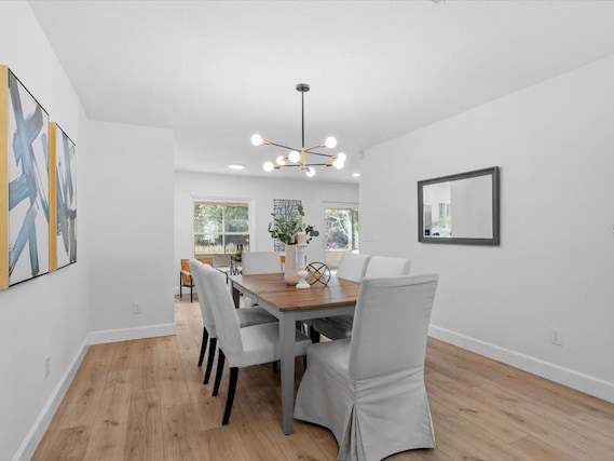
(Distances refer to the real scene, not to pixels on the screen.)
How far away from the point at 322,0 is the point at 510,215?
2353mm

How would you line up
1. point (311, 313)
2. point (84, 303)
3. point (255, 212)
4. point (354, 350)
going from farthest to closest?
point (255, 212)
point (84, 303)
point (311, 313)
point (354, 350)

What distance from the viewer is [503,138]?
3185 millimetres

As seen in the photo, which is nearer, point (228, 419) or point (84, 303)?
point (228, 419)

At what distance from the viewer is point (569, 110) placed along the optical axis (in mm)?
2690

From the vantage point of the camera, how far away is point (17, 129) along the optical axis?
1.72 m

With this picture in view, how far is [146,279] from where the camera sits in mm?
4104

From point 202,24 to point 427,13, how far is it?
1289 millimetres

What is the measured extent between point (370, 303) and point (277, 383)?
151 cm

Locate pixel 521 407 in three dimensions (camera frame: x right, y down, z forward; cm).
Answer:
(142, 117, 237)

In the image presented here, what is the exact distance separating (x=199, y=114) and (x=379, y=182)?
2.40 m

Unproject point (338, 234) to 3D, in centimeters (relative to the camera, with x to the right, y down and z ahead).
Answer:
(78, 11, 899)

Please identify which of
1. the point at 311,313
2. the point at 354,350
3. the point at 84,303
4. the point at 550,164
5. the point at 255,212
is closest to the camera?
the point at 354,350

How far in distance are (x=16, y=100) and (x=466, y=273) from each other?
3.58 metres

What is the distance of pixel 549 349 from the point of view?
283cm

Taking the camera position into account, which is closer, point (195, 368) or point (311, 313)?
point (311, 313)

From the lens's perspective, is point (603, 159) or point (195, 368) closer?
point (603, 159)

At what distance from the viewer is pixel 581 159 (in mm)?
2620

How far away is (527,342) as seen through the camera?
2.99m

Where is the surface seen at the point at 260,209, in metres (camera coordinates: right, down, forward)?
(-0.97, -0.43, 7.69)

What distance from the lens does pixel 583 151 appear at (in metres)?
2.61

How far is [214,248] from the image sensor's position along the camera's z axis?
7401 millimetres

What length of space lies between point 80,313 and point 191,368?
1.20 meters
